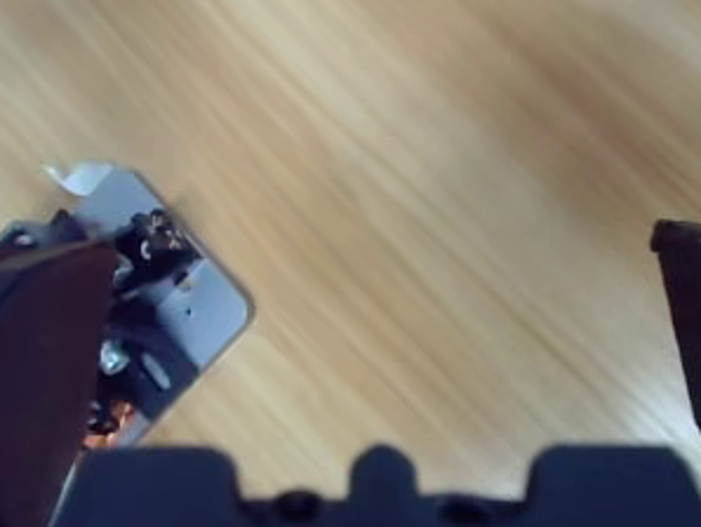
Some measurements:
**distance from camera to pixel x=695, y=316?**
11.0 centimetres.

**distance from camera to pixel x=403, y=130?**
33.2 centimetres.

**distance from camera to pixel x=445, y=431?**
31.6 centimetres.

**distance from camera to pixel x=497, y=379?**
31.1 centimetres.

